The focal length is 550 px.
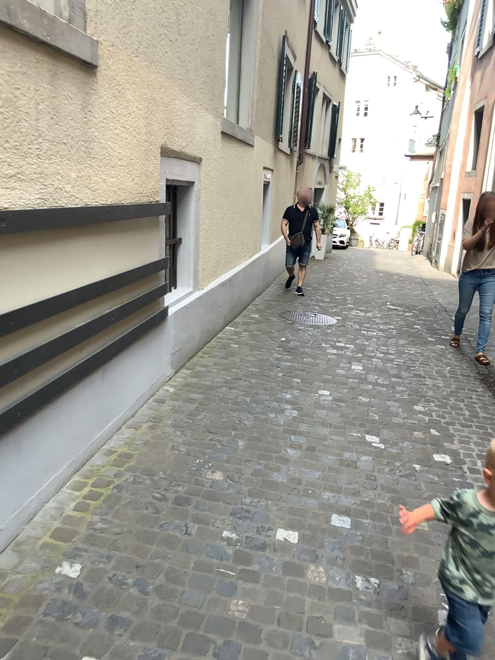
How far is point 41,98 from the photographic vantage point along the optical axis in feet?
7.00

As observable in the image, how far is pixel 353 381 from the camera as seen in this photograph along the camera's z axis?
449cm

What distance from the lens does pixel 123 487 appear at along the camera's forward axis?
2.60 meters

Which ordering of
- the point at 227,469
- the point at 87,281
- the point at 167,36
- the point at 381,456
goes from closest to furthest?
the point at 87,281 < the point at 227,469 < the point at 381,456 < the point at 167,36

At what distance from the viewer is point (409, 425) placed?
3709 mm

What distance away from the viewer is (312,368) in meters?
4.75

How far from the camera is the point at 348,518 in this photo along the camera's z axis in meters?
2.56

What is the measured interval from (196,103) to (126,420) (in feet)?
8.26

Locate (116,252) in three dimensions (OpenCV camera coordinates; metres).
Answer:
(-0.72, -0.39, 3.02)

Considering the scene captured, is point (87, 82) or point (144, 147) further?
point (144, 147)

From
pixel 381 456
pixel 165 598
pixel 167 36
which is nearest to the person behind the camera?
pixel 165 598

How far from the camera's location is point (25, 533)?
2.18 meters

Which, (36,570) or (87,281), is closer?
(36,570)

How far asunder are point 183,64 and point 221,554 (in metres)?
3.22

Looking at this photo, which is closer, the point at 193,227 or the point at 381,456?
the point at 381,456

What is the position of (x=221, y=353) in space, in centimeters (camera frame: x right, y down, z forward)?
(-22, 27, 491)

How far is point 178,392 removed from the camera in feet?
12.8

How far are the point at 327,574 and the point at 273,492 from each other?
59 centimetres

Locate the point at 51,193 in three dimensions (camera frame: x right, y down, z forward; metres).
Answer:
(-0.81, -0.54, 2.28)

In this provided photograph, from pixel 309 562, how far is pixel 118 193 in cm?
205

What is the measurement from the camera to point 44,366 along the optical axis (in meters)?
2.27

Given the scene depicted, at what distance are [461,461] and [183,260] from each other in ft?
8.41

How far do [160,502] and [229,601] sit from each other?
0.66 meters
